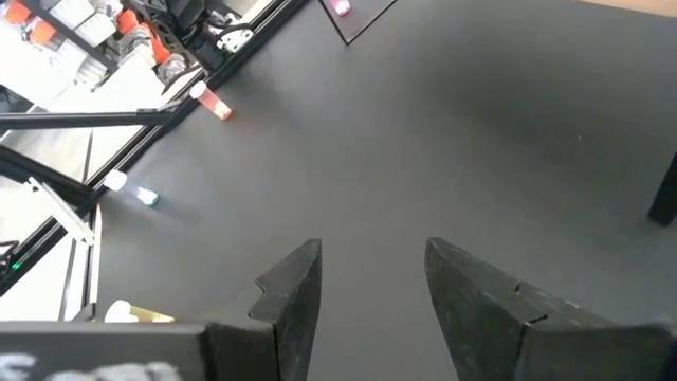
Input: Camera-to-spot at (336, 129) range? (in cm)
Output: 38.6 centimeters
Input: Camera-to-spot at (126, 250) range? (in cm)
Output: 49.7 centimeters
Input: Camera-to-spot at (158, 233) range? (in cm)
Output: 47.5 centimeters
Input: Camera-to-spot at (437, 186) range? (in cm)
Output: 28.4 centimeters
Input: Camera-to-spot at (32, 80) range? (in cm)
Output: 307.7 centimeters
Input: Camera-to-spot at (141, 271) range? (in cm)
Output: 44.9 centimeters
